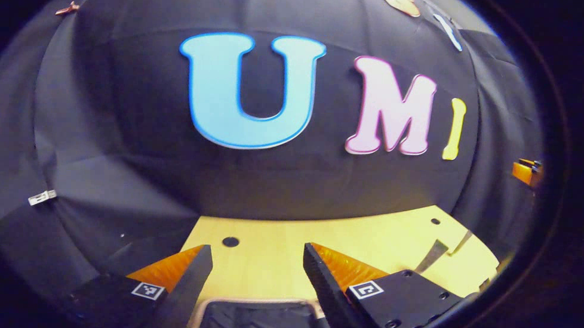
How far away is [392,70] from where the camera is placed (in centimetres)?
42.4

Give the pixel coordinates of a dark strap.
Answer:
(433, 254)

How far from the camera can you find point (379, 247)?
0.547 metres

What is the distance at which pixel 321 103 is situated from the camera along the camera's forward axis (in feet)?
1.435

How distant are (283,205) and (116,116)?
0.593 m

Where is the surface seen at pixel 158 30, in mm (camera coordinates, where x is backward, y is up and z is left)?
(-261, 369, 296)

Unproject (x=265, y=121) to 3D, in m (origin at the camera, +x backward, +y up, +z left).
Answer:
(-0.422, 0.109, 0.059)

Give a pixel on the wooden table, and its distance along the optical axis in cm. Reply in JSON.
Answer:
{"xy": [269, 247], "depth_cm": 53.2}

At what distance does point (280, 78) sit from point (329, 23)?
0.738 feet

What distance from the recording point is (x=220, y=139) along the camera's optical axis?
0.423m

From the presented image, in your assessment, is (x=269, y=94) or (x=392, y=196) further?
(x=392, y=196)

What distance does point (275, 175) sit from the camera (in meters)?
0.528

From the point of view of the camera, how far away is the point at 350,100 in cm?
44.8

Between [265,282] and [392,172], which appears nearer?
[265,282]

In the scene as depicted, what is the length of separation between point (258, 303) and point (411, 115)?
69.9 centimetres

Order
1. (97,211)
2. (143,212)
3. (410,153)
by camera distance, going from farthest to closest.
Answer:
(410,153) → (143,212) → (97,211)

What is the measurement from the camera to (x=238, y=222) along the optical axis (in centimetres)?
63.4

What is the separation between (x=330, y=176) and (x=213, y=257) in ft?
1.423

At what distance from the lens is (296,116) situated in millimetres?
431
